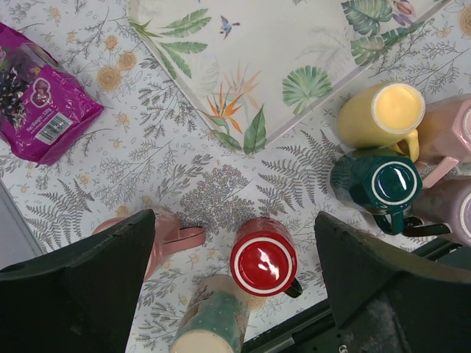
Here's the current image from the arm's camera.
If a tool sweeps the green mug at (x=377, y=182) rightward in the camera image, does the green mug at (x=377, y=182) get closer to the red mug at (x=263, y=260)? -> No
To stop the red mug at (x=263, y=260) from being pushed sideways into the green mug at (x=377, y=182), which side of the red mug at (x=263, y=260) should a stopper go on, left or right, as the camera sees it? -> Right
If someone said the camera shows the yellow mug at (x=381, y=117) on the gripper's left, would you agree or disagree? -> Disagree
